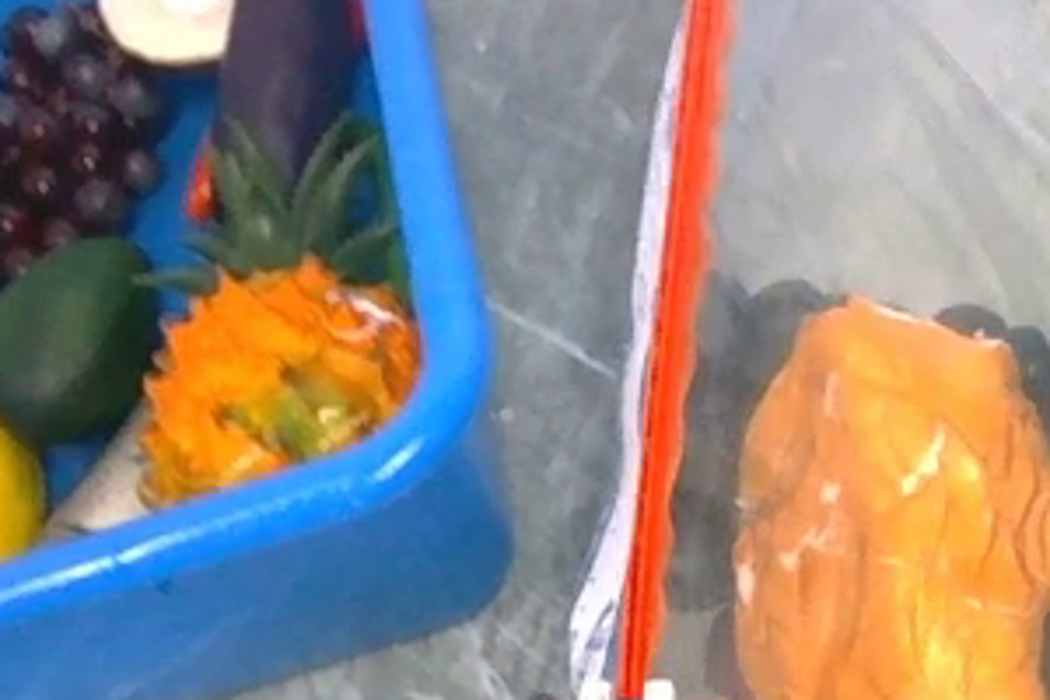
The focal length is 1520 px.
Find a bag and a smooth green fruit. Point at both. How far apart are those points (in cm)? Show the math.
Bag: pixel (890, 575), depth ≈ 22.9 cm
Smooth green fruit: pixel (64, 337), depth ≈ 53.0 cm
Gap across the image ≈ 26.4 cm
Depth gap = 53.0 − 22.9 = 30.1 cm
Total distance = √(gap across the image² + depth gap²) = √(26.4² + 30.1²) = 40.0 cm
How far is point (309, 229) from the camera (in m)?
0.52
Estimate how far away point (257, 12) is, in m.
0.57
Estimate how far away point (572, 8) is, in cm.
63.1
